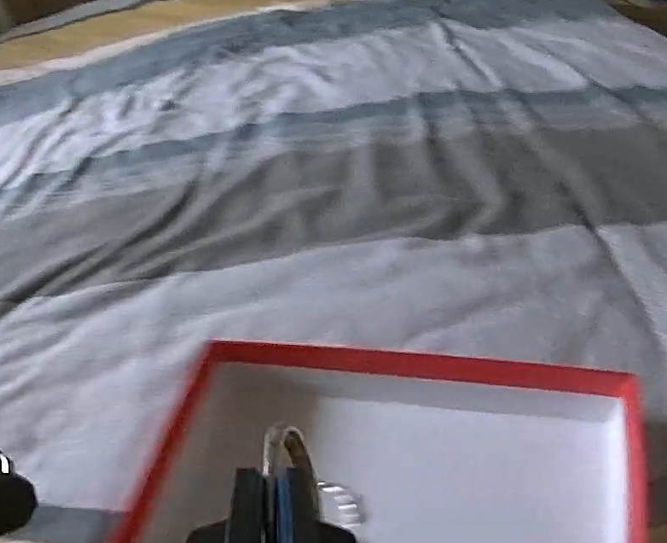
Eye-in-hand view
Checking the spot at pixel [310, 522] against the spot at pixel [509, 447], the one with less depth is the spot at pixel [310, 522].
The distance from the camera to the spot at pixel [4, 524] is 118 millimeters.
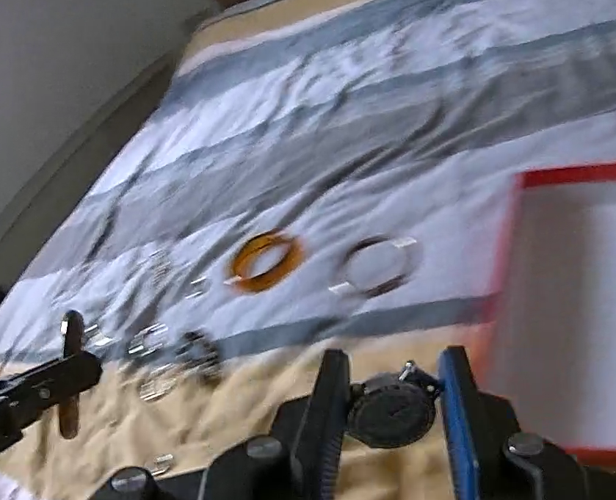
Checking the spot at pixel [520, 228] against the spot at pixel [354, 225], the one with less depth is the spot at pixel [520, 228].
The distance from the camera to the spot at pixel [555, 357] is 236 millimeters.
